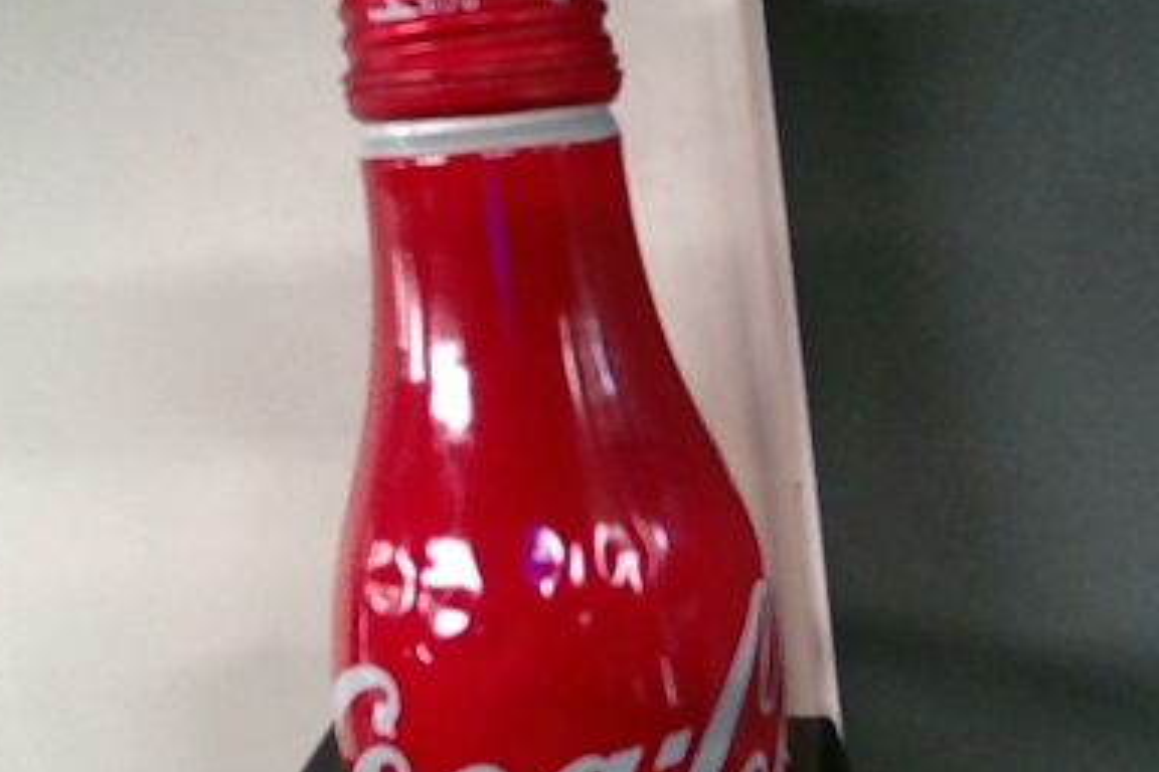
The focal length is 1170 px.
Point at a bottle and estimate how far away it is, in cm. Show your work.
Pixel: (559, 670)
Opposite edges: (351, 503), (740, 503)
Apparent span = 740 - 351 = 389 px
Physical span ~ 4.1 cm
Distance = focal length * physical span / apparent span = 1170 * 4.1 / 389 = 12.3 cm
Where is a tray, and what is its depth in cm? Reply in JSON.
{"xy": [16, 278], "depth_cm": 21.5}
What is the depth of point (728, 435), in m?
0.189
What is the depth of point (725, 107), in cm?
18.1
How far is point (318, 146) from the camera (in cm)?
19.7
